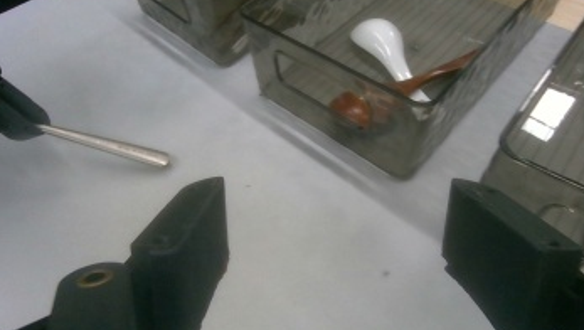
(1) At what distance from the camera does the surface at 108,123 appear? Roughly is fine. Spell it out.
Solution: Three hundred sixteen millimetres
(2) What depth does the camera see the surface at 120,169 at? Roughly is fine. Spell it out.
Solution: Two hundred eighty-seven millimetres
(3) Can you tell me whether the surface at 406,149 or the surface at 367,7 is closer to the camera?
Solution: The surface at 406,149
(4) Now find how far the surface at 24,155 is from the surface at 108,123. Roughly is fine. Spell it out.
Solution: Sixty-nine millimetres
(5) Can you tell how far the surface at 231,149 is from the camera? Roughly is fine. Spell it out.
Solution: Two hundred eighty-seven millimetres
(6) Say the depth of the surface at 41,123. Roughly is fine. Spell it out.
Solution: Two hundred seventy-one millimetres
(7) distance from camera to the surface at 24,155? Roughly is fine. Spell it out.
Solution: Three hundred three millimetres
